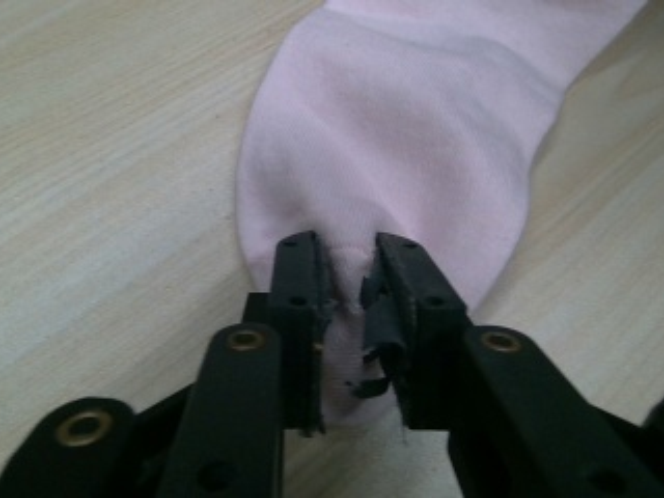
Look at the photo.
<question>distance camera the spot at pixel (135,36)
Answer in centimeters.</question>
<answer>13.4</answer>
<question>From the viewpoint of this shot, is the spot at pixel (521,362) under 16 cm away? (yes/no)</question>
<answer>yes</answer>
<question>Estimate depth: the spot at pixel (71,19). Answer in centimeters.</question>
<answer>13.3</answer>
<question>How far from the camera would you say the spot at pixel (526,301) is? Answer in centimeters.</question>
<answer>12.3</answer>
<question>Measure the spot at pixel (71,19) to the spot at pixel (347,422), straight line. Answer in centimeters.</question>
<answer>14.1</answer>
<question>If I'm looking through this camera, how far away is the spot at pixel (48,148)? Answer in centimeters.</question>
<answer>11.8</answer>
